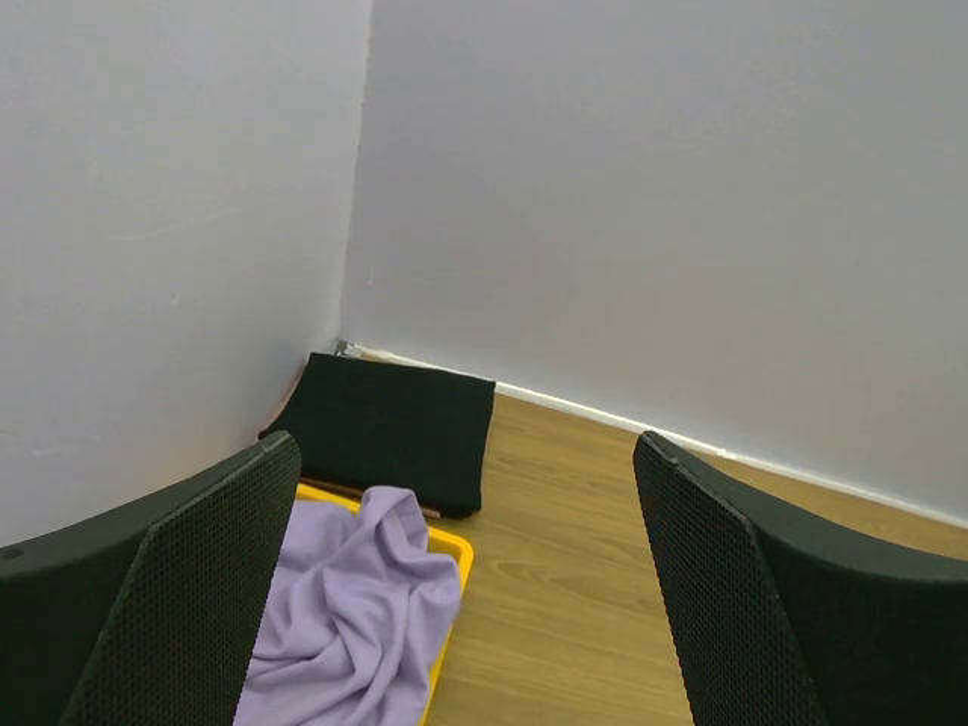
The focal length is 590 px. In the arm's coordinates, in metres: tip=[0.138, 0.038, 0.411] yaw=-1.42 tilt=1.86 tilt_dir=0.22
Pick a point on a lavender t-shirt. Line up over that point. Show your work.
Lavender t-shirt: at (356, 614)
Spot straight below the gripper: below the picture
Error right in the picture ≈ -0.022 m
Error up in the picture ≈ 0.134 m
Picture right, in the arm's axes = (cos(yaw), sin(yaw)) = (cos(-1.42), sin(-1.42)) = (0.150, -0.989)
Picture up, in the arm's axes = (-sin(yaw), cos(yaw)) = (0.989, 0.150)
Move = error right × picture right + error up × picture up = -0.022 × (0.150, -0.989) + 0.134 × (0.989, 0.150) = (0.129, 0.042) m
Goal = tip + move = (0.138, 0.038) + (0.129, 0.042) = (0.267, 0.080) m
Distance to move = √(0.129² + 0.042²) = 0.136 m
Already lined up (within 0.02 m)? 0.136 ≥ 0.02, so no
